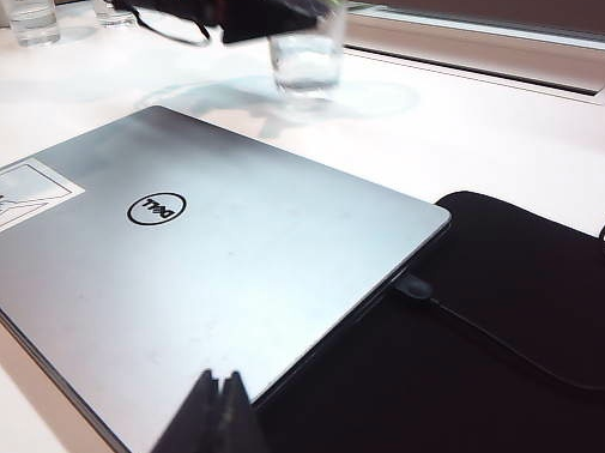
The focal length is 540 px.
If a detector's box slid from the laptop at 162,248 onto the cup at 306,56 by mistake, did it slide left or right?
A: right B: left
-> A
Hand placement for shoving the laptop at 162,248 away from the gripper: right or left side of it, from the camera's view?
A: left B: right
-> B
If two balls were rolled at equal speed straight from the camera, one to the cup at 306,56 and one to the laptop at 162,248, which object would be hit first, the laptop at 162,248 or the cup at 306,56?
A: the laptop B: the cup
-> A
If the items were listed from top to bottom as they appear in the image, would the cup at 306,56 come before the laptop at 162,248?
A: no B: yes
-> B
